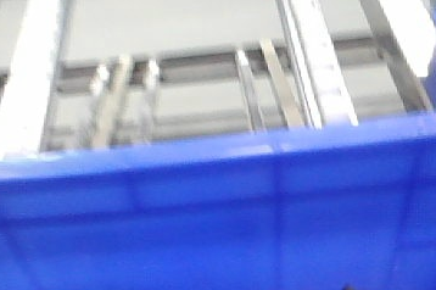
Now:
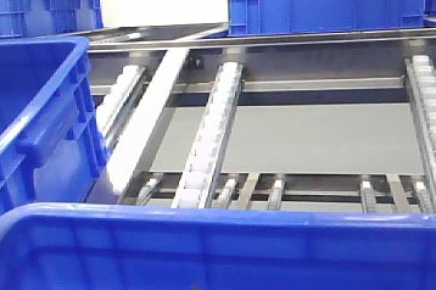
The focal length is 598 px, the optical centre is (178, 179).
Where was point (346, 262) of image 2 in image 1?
[185, 206]
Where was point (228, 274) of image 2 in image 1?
[39, 239]
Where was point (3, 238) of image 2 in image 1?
out of view
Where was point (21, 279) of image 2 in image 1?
out of view
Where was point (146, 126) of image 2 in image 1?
out of view
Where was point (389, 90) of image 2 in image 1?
out of view
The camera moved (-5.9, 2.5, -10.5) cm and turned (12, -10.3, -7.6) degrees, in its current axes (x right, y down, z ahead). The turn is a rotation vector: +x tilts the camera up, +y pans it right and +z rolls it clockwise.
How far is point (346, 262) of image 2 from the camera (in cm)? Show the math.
Match in image 1: (185, 206)
Lens distortion: small
Without the rotation = (185, 206) rotated by (-12, 10.3, 7.6) degrees = (284, 344)
Parallax in y = 344 - 262 = 82 px
Pixels from centre = 344 - 179 = 165 px
Depth = (focal length * move down - pixels from centre * move ahead) / parallax = (598 * 2.5 - 165 * (-10.5)) / 82 = (1495 - (-1732.5)) / 82 = 3227.5 / 82 = 39.4 cm
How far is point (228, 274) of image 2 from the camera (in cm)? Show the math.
Match in image 1: (39, 239)
Lens distortion: small
Without the rotation = (39, 239) rotated by (-12, 10.3, 7.6) degrees = (130, 354)
Parallax in x = 130 - 228 = -98 px
Pixels from centre = 130 - 178 = -48 px
Depth = (focal length * move right - pixels from centre * move ahead) / parallax = (598 * (-5.9) - (-48) * (-10.5)) / (-98) = (-3528.2 - 504) / (-98) = -4032.2 / (-98) = 41.1 cm
